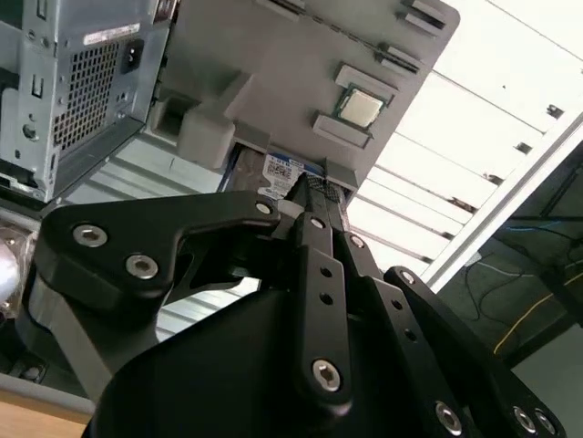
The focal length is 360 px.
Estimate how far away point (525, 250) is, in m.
1.380
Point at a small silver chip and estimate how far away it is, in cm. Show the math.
Position in the image: (361, 109)
Edges: (343, 101), (377, 116)
Size in pixels = sqrt((377 - 343)^2 + (116 - 101)^2) = 37 px
Physical size ≈ 3.5 cm
Distance = focal length * physical size / size in pixels = 360 * 3.5 / 37 = 34.1 cm
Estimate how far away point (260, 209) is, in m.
0.115
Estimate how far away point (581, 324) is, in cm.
124.5
